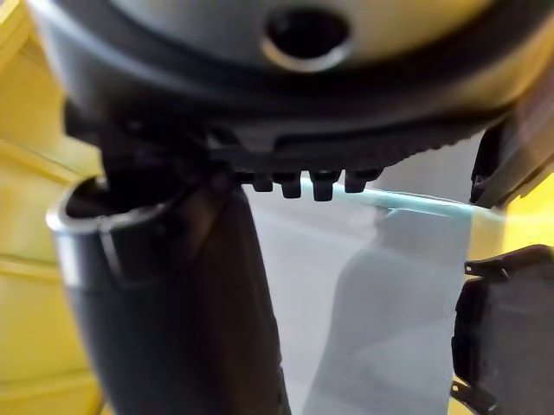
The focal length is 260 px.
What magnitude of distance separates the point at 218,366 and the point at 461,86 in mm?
79

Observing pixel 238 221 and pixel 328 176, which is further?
pixel 328 176

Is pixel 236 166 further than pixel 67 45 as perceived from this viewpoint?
Yes

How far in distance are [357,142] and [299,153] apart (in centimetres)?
1.5

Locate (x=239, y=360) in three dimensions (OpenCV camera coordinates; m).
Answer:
(-0.010, 0.036, 0.064)

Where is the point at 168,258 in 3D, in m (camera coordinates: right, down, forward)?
(-0.021, 0.008, 0.048)

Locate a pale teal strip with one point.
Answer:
(416, 201)

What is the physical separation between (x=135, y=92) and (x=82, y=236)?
29 mm

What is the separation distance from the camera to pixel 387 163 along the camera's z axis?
0.246 ft

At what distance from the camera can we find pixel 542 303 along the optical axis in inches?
6.95

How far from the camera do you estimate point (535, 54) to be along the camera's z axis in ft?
0.17

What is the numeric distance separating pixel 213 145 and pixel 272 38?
25 mm

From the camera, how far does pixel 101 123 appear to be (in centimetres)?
5.4

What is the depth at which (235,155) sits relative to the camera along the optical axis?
0.07 metres

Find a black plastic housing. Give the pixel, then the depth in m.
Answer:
(505, 329), 0.198 m

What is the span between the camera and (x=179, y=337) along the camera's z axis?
0.05m

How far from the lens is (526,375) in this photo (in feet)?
0.55

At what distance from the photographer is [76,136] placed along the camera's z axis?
5.6cm
